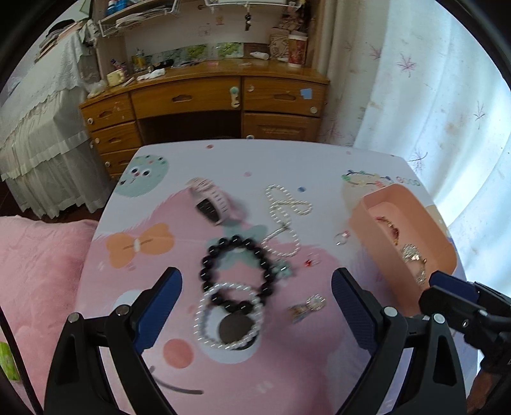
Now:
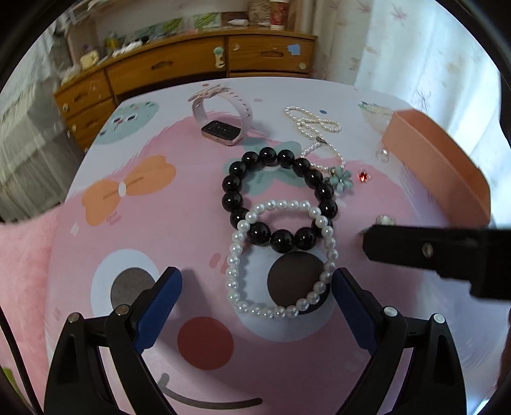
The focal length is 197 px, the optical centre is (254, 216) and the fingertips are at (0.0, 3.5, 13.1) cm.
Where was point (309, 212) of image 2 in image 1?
[248, 293]
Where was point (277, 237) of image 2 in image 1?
[227, 304]
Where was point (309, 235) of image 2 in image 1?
[247, 306]
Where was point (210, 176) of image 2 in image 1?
[196, 250]
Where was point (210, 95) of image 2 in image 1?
[200, 192]
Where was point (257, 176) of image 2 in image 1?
[227, 255]
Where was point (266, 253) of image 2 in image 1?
[221, 310]
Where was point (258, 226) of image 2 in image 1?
[216, 295]
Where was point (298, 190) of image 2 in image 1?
[252, 270]
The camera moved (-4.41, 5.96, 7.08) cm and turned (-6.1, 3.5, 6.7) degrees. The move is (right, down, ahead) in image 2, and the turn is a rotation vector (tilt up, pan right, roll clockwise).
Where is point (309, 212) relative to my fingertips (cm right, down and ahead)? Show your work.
Match in image 1: (248, 293)
Lens distortion: small
With the camera's turn undone = (248, 293) rotated by (6.1, -3.5, -6.7) degrees = (244, 271)
Parallax in x = 244 − 309 = -65 px
Pixels from centre = 244 − 254 = -10 px
Depth = (focal length × move right − pixels from centre × move ahead) / parallax = (197 × (-4.41) − (-10) × 7.08) / (-65) = (-868.77 − (-70.8)) / (-65) = -797.97 / (-65) = 12.3 cm
Right of the camera = (x − centre x) × depth / focal length = (309 − 254) × 12.3 / 197 = 3.4 cm
Down from the camera = (y − centre y) × depth / focal length = (212 − 216) × 12.3 / 197 = -0.2 cm
From the fingertips = (right, down, depth) − fingertips = (3.4, -0.2, 12.3) − (0.0, 3.5, 13.1) = (3.4, -3.7, -0.8) cm
Between the fingers? no
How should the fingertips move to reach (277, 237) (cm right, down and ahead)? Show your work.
Match in image 1: (227, 304)
Lens distortion: small
With the camera's turn undone = (227, 304) rotated by (6.1, -3.5, -6.7) degrees = (225, 284)
Parallax in x = 225 − 277 = -52 px
Pixels from centre = 225 − 254 = -29 px
Depth = (focal length × move right − pixels from centre × move ahead) / parallax = (197 × (-4.41) − (-29) × 7.08) / (-52) = (-868.77 − (-205.32)) / (-52) = -663.45 / (-52) = 12.8 cm
Right of the camera = (x − centre x) × depth / focal length = (277 − 254) × 12.8 / 197 = 1.5 cm
Down from the camera = (y − centre y) × depth / focal length = (237 − 216) × 12.8 / 197 = 1.4 cm
From the fingertips = (right, down, depth) − fingertips = (1.5, 1.4, 12.8) − (0.0, 3.5, 13.1) = (1.5, -2.1, -0.3) cm
Between the fingers? no
